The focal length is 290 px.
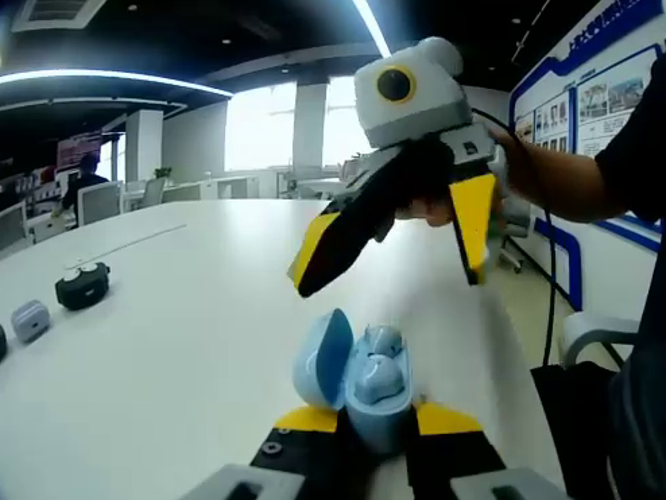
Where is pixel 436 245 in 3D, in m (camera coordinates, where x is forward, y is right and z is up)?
(0.402, 0.152, 0.007)

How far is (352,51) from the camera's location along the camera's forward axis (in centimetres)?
360.8

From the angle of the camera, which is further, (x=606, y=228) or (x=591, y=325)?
(x=606, y=228)

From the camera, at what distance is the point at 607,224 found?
122.5 centimetres

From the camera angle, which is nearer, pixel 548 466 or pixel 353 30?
pixel 548 466

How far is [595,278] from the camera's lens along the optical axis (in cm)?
135.1

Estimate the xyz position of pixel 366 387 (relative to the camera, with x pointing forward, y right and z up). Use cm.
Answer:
(8.0, 0.9, -4.2)

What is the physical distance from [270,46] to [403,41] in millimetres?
1926

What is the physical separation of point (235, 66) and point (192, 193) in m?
2.352

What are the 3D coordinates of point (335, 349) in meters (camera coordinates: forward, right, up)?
(0.098, 0.000, -0.036)

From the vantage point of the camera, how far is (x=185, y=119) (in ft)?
18.137

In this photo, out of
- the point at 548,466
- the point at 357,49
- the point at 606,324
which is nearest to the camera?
the point at 548,466

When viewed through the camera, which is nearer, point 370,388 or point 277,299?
point 370,388

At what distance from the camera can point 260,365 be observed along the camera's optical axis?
15.1 cm

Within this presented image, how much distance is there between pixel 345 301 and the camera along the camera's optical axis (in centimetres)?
23.1

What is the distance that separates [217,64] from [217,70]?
0.292 m

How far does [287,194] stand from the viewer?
15.822ft

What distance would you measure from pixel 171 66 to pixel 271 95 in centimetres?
215.9

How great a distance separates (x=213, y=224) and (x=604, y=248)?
7.093ft

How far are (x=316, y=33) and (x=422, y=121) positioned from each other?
4107 mm

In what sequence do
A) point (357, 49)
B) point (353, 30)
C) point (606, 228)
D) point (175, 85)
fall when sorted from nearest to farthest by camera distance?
point (606, 228) → point (353, 30) → point (357, 49) → point (175, 85)

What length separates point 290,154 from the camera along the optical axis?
5.134 m

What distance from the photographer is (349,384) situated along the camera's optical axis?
0.088m
